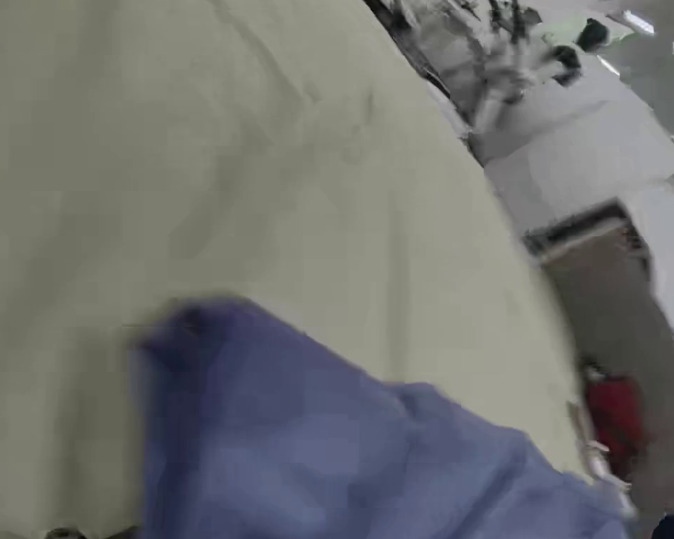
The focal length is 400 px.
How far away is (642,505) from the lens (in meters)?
0.716

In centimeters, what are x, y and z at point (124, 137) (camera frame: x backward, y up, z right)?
(-12.9, 4.7, -7.7)

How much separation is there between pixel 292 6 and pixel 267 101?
201 millimetres

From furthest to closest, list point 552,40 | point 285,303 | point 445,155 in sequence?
point 552,40 > point 445,155 > point 285,303

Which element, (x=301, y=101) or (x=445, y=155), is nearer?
(x=301, y=101)

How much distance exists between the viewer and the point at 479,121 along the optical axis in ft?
8.322

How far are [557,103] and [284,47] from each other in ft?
12.524

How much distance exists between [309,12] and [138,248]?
37.1 centimetres

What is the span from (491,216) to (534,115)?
3213mm

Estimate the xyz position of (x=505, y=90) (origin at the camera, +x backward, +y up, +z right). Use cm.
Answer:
(-236.6, 122.7, 103.8)

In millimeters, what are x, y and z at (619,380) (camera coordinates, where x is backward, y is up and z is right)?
(-904, -302, 788)

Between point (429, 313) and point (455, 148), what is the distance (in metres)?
0.619

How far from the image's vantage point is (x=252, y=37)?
0.794 feet

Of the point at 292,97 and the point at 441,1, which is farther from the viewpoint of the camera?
the point at 441,1

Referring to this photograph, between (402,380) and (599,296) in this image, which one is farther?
(599,296)

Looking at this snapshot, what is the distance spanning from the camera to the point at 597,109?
2878 mm

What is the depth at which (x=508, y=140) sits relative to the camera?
338.5 cm

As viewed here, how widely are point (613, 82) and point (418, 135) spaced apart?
12.137 feet

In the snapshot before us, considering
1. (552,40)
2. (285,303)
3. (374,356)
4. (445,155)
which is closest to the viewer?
(285,303)

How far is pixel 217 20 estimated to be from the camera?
8.51 inches

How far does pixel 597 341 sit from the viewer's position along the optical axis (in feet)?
3.530

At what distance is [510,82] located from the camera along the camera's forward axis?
7.599 ft

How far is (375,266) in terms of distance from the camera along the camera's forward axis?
0.778ft
